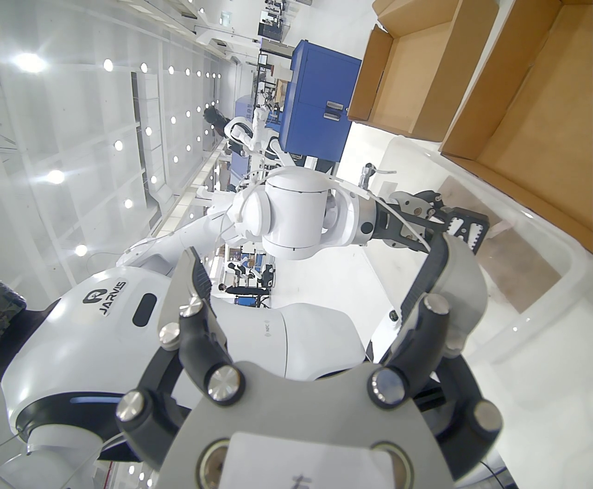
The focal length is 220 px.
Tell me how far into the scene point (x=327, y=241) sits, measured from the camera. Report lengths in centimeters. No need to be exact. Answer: About 29 centimeters
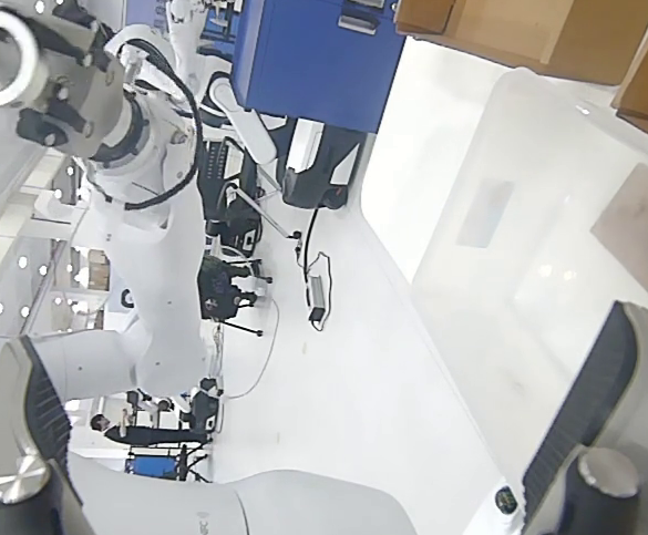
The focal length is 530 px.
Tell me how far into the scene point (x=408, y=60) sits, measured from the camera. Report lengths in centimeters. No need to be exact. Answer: About 73 centimeters
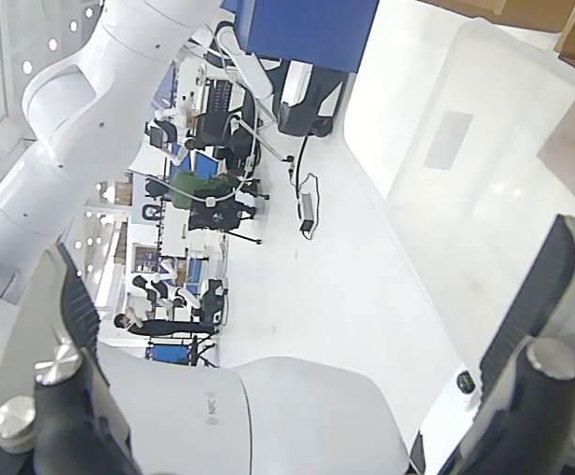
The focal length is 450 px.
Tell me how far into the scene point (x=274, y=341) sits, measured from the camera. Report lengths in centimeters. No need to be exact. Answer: About 302 centimeters
